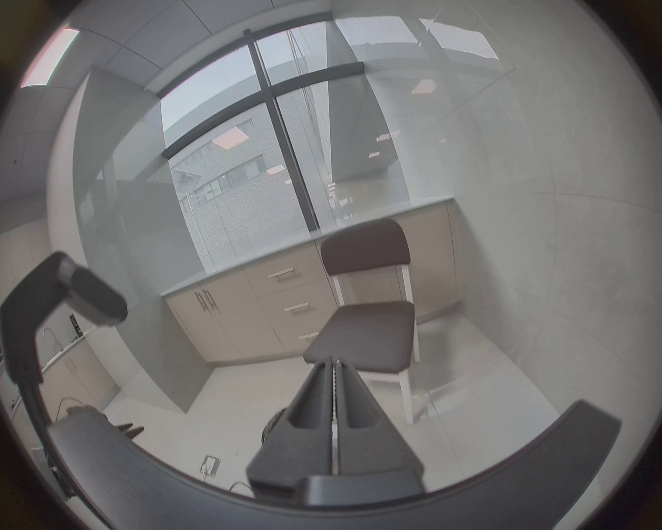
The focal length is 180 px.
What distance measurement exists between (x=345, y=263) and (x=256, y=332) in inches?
30.89

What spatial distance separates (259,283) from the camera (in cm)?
99.2

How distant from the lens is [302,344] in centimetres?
112.9

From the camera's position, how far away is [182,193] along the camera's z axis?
50.74 inches

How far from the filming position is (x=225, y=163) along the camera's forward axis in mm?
1209

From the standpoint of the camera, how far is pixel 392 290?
1004mm

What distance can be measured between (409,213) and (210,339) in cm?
158.8

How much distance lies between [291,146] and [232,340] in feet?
4.894

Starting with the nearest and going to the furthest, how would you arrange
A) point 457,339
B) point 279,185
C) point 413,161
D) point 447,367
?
point 447,367 < point 457,339 < point 413,161 < point 279,185

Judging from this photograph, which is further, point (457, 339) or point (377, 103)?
point (377, 103)

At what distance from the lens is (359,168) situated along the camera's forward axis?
4.144ft

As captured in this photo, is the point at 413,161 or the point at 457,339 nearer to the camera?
the point at 457,339

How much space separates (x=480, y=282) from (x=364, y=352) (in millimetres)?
775

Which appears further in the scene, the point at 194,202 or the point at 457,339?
the point at 194,202

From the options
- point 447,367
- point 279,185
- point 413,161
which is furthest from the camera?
point 279,185

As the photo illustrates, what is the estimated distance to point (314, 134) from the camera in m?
1.170

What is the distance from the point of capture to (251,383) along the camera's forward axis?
1058mm

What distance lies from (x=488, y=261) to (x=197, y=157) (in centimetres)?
221.1

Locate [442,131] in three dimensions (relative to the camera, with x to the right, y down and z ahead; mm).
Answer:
(562, -676, 681)

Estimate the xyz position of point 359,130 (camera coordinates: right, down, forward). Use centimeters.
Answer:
(22.1, -103.5, 116.8)

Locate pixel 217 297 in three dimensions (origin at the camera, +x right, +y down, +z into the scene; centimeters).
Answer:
(-73.0, 20.7, 102.4)

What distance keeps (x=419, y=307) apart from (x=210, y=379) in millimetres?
1706

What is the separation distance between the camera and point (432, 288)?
99.4cm
